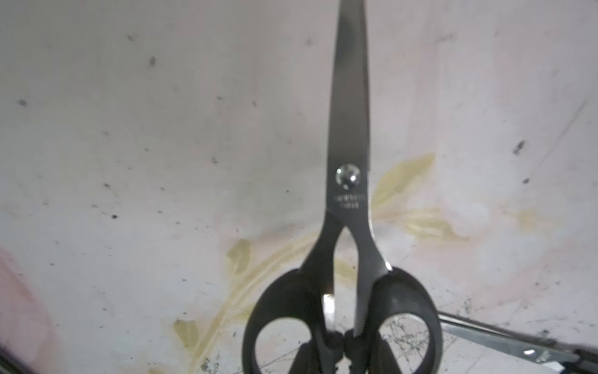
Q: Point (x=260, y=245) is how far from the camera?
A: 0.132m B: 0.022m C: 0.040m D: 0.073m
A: A
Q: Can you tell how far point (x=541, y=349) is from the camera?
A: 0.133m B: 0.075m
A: A
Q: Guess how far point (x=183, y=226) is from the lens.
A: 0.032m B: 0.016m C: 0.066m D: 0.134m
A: D
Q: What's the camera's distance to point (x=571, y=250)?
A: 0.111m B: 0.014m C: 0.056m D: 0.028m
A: A
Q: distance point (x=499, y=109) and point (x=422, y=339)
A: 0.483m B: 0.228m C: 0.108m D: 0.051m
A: C
